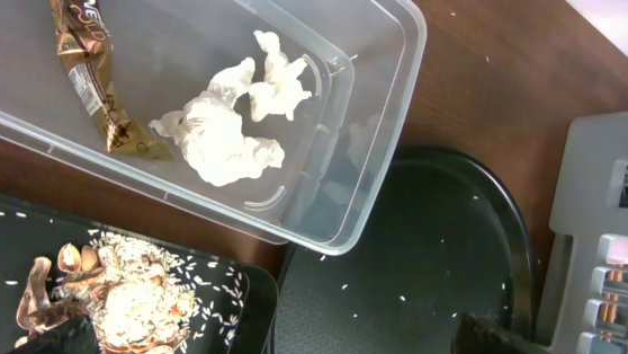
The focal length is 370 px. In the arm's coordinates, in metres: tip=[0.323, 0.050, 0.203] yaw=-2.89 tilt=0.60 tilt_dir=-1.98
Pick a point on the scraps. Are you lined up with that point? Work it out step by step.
Scraps: pixel (119, 310)
Spot straight below the gripper: (172, 246)
Error right in the picture ≈ -0.037 m
Error up in the picture ≈ -0.045 m
Picture right, in the arm's axes = (cos(yaw), sin(yaw)) = (cos(-2.89), sin(-2.89)) = (-0.969, -0.249)
Picture up, in the arm's axes = (-sin(yaw), cos(yaw)) = (0.249, -0.969)
Move = error right * picture right + error up * picture up = -0.037 * (-0.969, -0.249) + (-0.045) * (0.249, -0.969) = (0.025, 0.053) m
New position = tip + move = (0.323, 0.050) + (0.025, 0.053) = (0.348, 0.103) m
Length of the move = sqrt(0.025^2 + 0.053^2) = 0.059 m
Lined up (within 0.02 m)? 0.059 >= 0.02, so no
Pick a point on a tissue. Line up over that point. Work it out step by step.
Tissue: pixel (226, 124)
Spot straight below the gripper: (172, 246)
Error right in the picture ≈ 0.030 m
Error up in the picture ≈ 0.090 m
Picture right, in the arm's axes = (cos(yaw), sin(yaw)) = (cos(-2.89), sin(-2.89)) = (-0.969, -0.249)
Picture up, in the arm's axes = (-sin(yaw), cos(yaw)) = (0.249, -0.969)
Move = error right * picture right + error up * picture up = 0.030 * (-0.969, -0.249) + 0.090 * (0.249, -0.969) = (-0.007, -0.095) m
New position = tip + move = (0.323, 0.050) + (-0.007, -0.095) = (0.316, -0.045) m
Length of the move = sqrt((-0.007)^2 + (-0.095)^2) = 0.095 m
Lined up before moving (within 0.02 m)? 0.095 >= 0.02, so no
